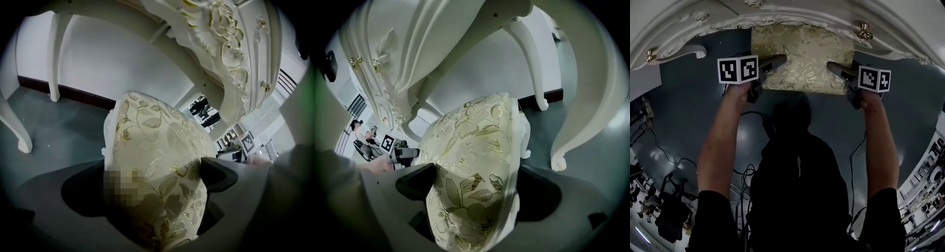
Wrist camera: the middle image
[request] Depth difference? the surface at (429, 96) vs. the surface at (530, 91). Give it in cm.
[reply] about 25 centimetres
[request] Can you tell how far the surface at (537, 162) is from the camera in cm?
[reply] about 32 centimetres
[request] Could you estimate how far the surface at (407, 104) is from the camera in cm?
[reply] about 19 centimetres
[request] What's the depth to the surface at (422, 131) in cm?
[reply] about 139 centimetres
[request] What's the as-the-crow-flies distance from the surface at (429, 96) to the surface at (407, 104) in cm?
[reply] about 57 centimetres
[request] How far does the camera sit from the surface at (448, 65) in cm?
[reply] about 33 centimetres
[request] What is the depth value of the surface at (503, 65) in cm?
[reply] about 34 centimetres
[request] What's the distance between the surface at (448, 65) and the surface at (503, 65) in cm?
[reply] about 31 centimetres
